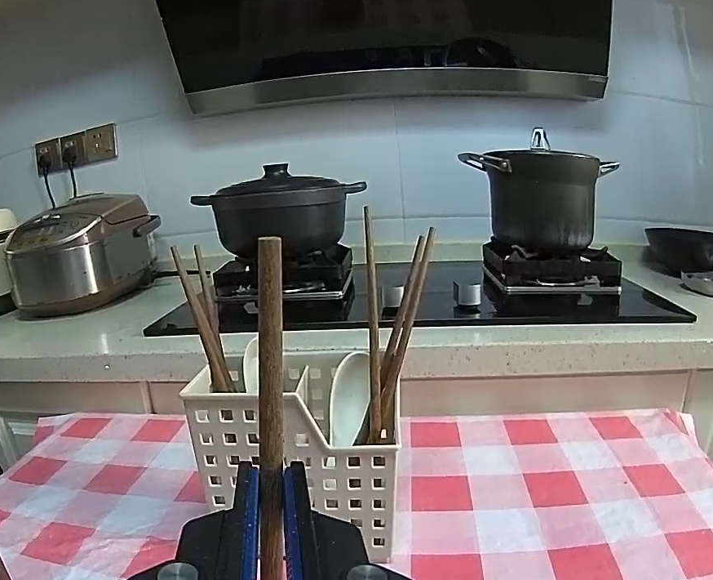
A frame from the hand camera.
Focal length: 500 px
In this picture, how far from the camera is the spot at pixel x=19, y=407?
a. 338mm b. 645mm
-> b
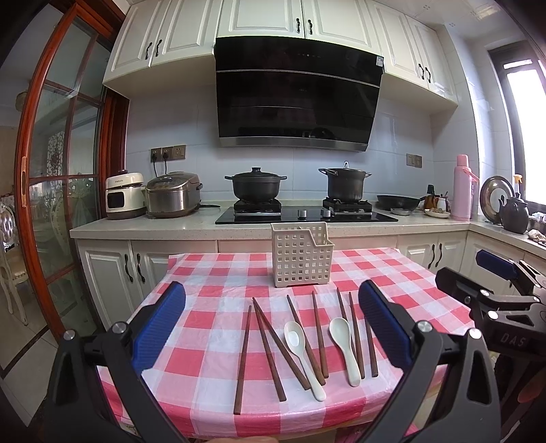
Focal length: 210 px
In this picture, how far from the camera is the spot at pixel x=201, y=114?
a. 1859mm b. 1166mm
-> b
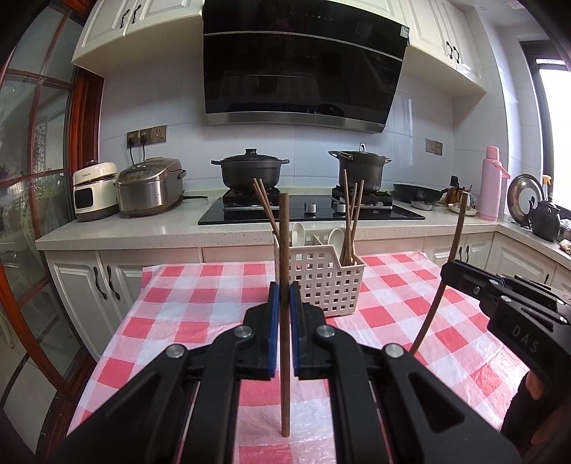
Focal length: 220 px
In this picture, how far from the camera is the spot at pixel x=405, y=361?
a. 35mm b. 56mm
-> b
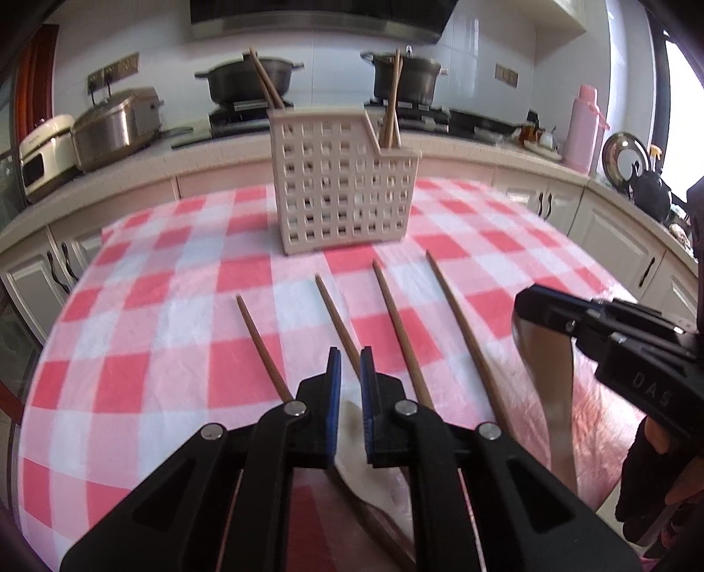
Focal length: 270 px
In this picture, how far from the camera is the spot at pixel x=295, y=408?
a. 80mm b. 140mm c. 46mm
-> a
